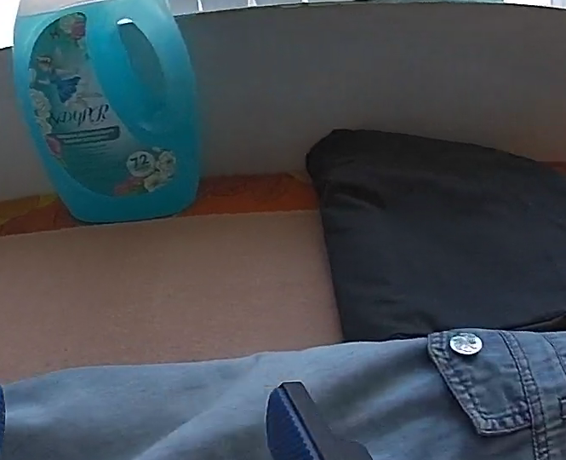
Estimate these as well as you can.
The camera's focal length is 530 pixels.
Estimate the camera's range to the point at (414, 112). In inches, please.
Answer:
20.7
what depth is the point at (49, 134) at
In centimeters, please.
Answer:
43.6
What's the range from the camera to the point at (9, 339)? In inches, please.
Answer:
14.0
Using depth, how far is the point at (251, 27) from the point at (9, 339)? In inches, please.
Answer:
13.7
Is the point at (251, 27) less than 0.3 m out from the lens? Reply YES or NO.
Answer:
NO
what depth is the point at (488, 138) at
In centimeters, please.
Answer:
54.4
